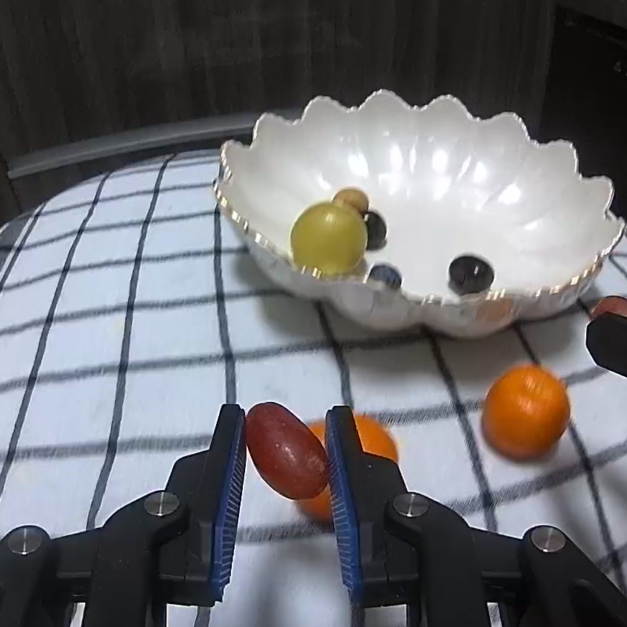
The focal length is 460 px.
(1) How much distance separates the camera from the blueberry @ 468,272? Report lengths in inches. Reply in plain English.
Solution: In camera coordinates, the blueberry @ 468,272 has a depth of 10.3 inches.
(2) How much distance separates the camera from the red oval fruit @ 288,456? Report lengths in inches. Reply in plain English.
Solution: In camera coordinates, the red oval fruit @ 288,456 has a depth of 4.2 inches.
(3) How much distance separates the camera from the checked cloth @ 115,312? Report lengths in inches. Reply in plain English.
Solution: In camera coordinates, the checked cloth @ 115,312 has a depth of 11.3 inches.
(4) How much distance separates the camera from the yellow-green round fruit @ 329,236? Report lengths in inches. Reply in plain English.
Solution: In camera coordinates, the yellow-green round fruit @ 329,236 has a depth of 10.6 inches.
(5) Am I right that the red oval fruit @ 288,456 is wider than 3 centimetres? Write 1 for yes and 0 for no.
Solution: 0
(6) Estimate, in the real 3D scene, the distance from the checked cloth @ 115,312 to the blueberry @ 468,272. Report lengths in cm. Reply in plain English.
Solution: The direct distance between the checked cloth @ 115,312 and the blueberry @ 468,272 works out to 22.8 centimetres.
